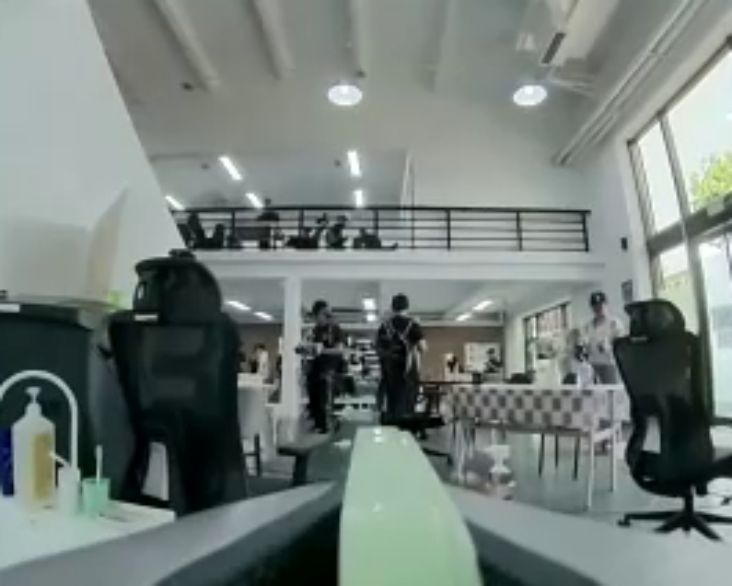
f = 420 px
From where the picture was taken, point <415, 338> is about 3.949 metres away.
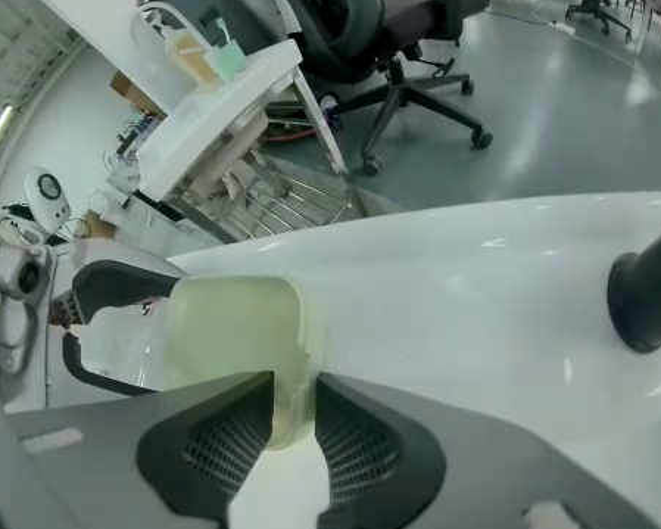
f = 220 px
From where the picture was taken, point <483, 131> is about 0.600 metres away.
